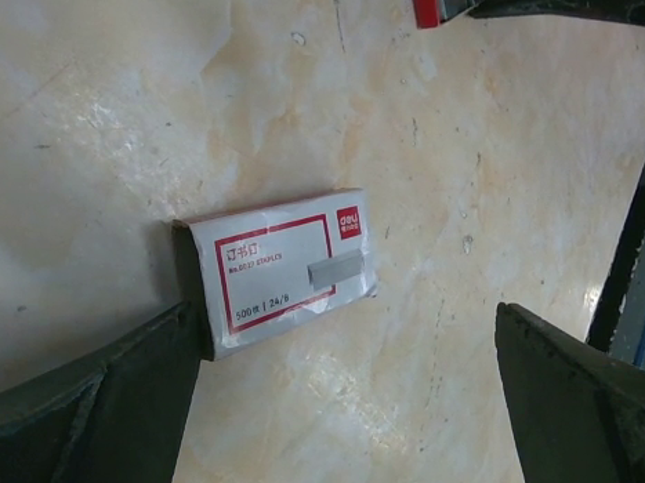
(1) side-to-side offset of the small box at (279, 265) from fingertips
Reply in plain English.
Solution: For the small box at (279, 265): 2.0 cm left.
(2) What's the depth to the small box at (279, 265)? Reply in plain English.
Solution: Maybe 16.2 cm.
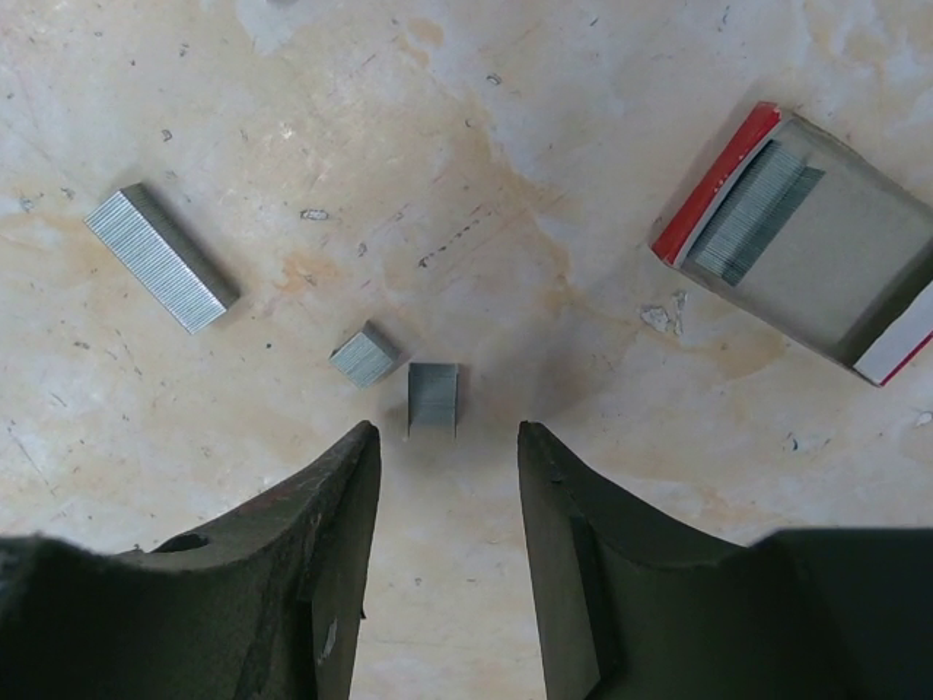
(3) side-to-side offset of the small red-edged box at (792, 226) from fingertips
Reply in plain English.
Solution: For the small red-edged box: 8.0 cm right.
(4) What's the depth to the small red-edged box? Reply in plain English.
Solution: Maybe 13.2 cm.
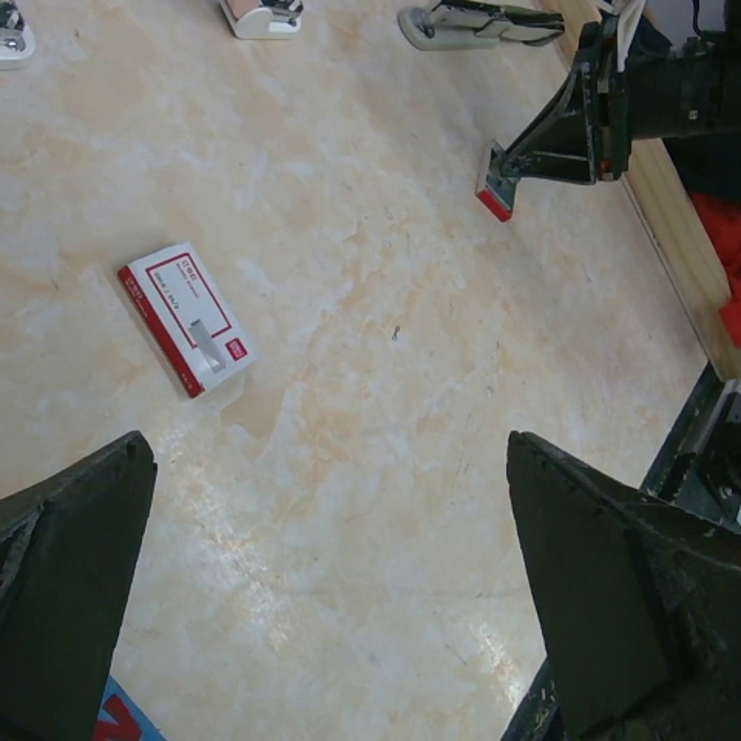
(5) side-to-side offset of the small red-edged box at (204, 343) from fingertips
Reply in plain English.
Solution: For the small red-edged box at (204, 343): 6.0 cm left.
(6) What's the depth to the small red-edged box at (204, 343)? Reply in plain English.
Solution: Maybe 28.5 cm.
